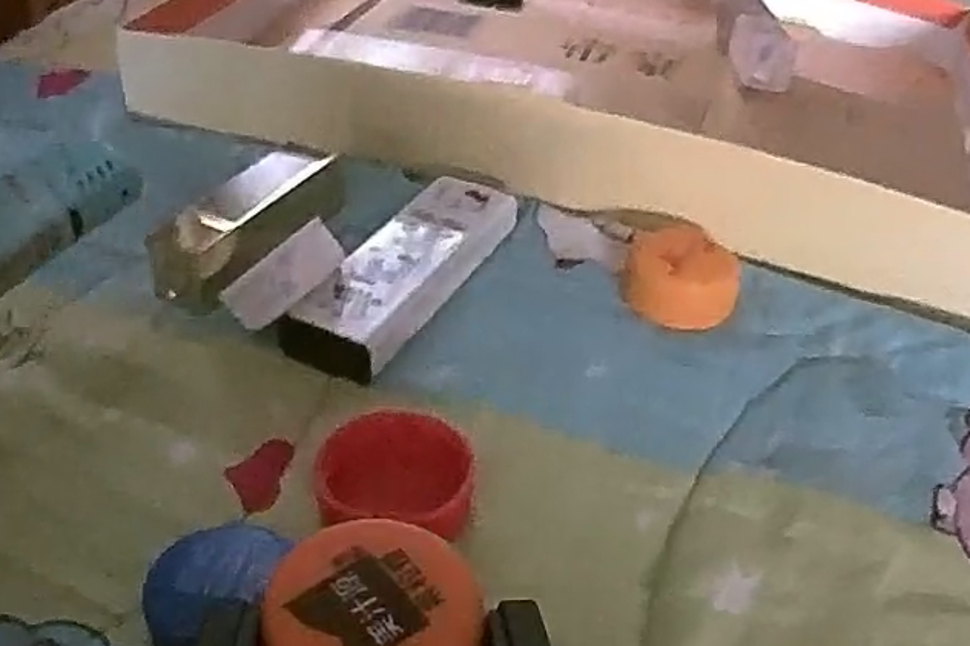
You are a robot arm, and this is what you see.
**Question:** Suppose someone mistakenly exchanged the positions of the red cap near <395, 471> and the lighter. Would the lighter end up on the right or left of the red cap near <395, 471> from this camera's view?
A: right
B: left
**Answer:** A

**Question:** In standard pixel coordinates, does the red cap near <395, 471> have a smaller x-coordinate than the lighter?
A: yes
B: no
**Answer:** B

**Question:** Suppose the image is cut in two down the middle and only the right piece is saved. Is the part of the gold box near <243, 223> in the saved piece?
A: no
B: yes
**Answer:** A

